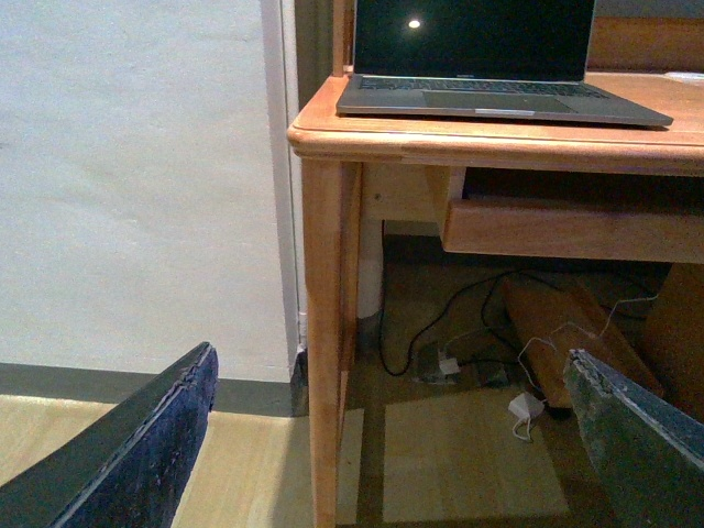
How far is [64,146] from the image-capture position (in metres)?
0.687

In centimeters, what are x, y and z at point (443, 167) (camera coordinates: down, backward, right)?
(-9.2, -39.5, 8.3)

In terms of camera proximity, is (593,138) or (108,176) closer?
(593,138)

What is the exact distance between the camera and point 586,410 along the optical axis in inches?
3.66

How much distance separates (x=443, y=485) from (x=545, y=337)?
47.5 centimetres

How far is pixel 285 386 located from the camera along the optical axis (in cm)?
97.4

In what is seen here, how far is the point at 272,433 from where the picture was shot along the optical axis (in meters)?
0.993

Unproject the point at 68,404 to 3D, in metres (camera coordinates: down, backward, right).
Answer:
(0.323, -1.048, -0.681)

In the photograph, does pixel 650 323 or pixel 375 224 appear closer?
pixel 375 224

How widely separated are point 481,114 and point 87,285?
2.588 feet

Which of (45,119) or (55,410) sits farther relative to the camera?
(55,410)

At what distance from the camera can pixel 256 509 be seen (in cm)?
84.4

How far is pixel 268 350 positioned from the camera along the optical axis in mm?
919

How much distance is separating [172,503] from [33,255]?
915 millimetres

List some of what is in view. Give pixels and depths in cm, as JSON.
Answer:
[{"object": "desk leg", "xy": [330, 330], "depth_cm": 49.1}]

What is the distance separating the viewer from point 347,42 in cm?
57.5

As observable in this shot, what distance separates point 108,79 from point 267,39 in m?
0.241

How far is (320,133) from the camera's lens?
0.361 m
